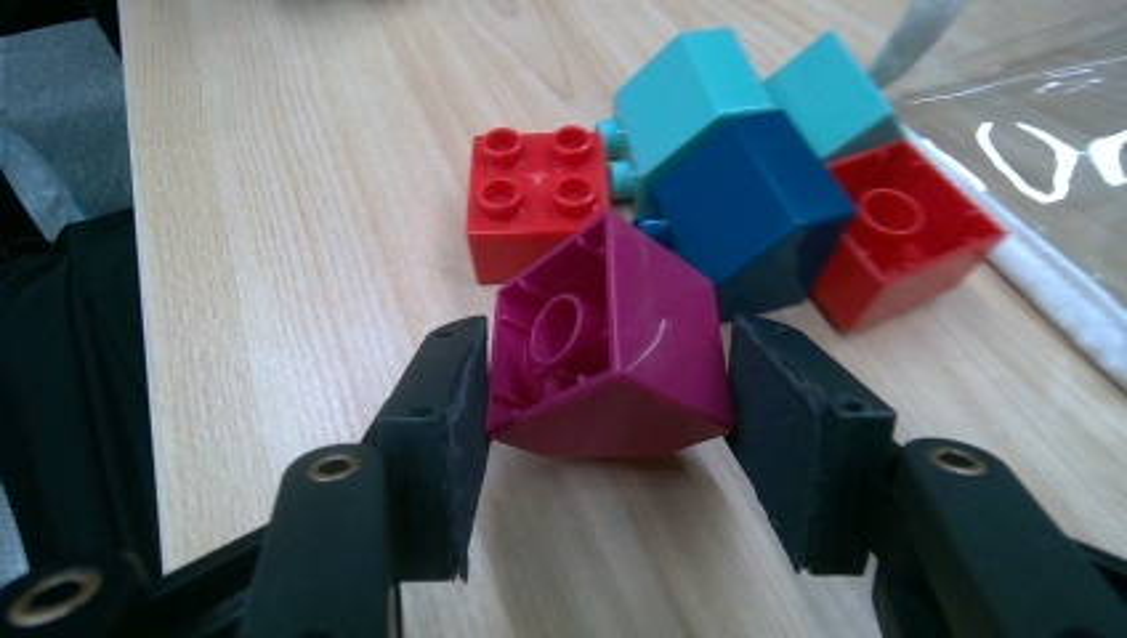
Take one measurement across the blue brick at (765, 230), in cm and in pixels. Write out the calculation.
True span ~ 4.0 cm
Opposite edges: (698, 141), (809, 288)
Span in pixels = sqrt((809 - 698)**2 + (288 - 141)**2) = 184 px
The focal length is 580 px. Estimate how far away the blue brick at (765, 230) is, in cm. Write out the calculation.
Distance = focal length * true span / span in pixels = 580 * 4.0 / 184 = 12.6 cm
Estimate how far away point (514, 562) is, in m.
0.106
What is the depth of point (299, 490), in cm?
6.2
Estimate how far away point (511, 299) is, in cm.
9.3
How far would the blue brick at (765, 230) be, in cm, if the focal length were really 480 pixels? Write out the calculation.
Distance = focal length * true span / span in pixels = 480 * 4.0 / 184 = 10.4 cm
